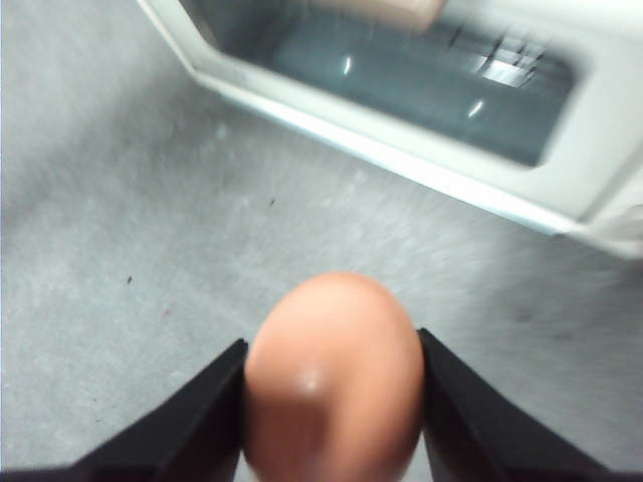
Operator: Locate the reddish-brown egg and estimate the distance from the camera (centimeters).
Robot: x=332, y=378, 9.0 cm
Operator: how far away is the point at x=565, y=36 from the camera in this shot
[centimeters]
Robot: 15.1 cm
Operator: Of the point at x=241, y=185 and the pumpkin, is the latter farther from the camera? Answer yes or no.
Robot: pumpkin not visible
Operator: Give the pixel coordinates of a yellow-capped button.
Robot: no yellow-capped button in this image
